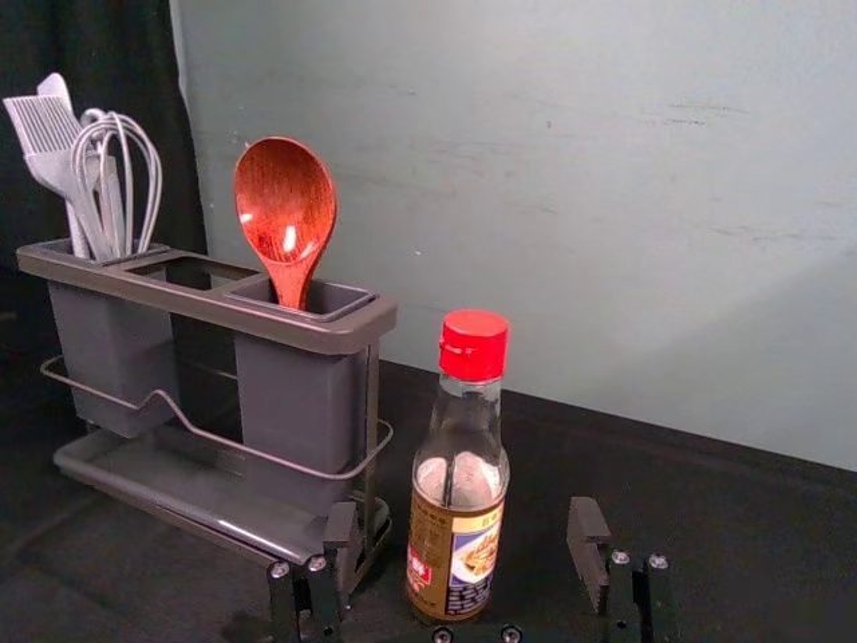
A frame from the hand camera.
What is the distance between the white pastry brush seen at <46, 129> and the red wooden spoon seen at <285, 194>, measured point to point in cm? About 14.5 cm
